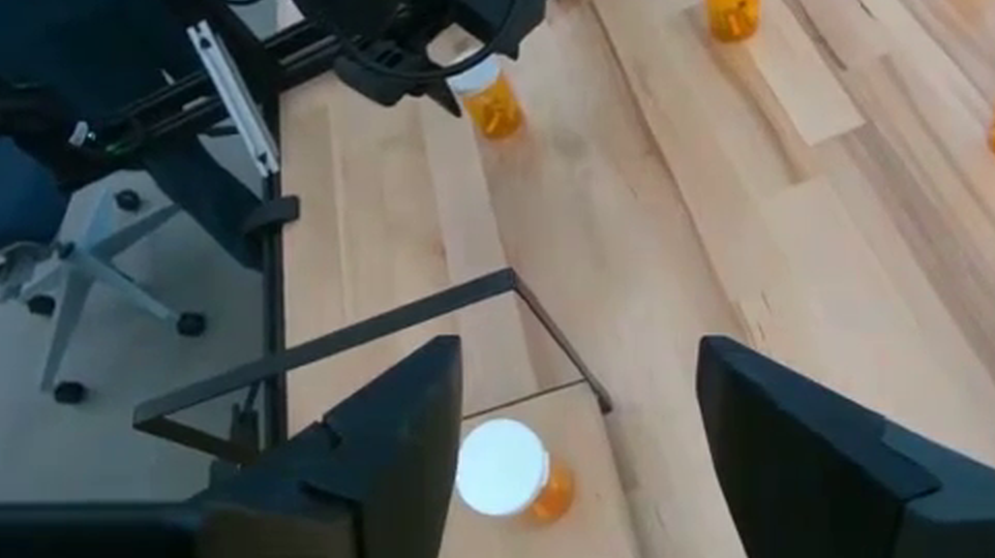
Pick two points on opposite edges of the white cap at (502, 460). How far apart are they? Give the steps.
True size ≈ 4.3 cm
Edge pixels: (502, 420), (502, 515)
Size in pixels = 515 - 420 = 95 px
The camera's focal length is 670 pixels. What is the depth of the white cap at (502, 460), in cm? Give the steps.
Distance = focal length * true size / size in pixels = 670 * 4.3 / 95 = 30.3 cm
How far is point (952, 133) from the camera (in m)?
0.440
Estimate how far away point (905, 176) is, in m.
0.436
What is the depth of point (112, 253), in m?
1.830
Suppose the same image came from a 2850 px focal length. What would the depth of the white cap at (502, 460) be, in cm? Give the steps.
Distance = focal length * true size / size in pixels = 2850 * 4.3 / 95 = 129.0 cm
